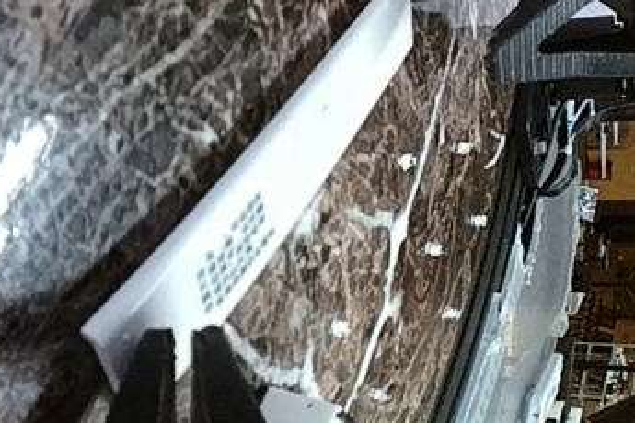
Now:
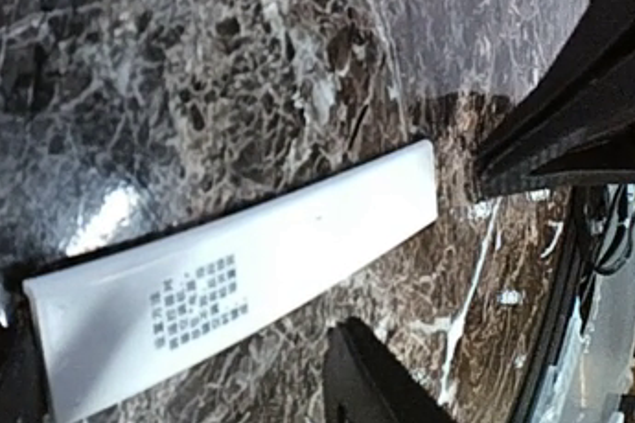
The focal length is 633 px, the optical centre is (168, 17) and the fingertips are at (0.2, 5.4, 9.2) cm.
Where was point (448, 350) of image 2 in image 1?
[391, 253]
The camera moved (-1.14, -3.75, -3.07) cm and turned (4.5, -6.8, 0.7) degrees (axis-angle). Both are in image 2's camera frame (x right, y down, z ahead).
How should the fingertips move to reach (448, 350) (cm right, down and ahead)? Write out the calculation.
Same point in image 1: (391, 253)
Lens distortion: too large to triangulate
Depth by eye ≈ 20.5 cm
Right of the camera ≈ 10.8 cm
Down from the camera ≈ 12.9 cm
Offset = (right, down, depth) - fingertips = (10.8, 12.9, 20.5) - (0.2, 5.4, 9.2) = (10.6, 7.5, 11.3) cm
If I closed now, would that point be between the fingertips? no
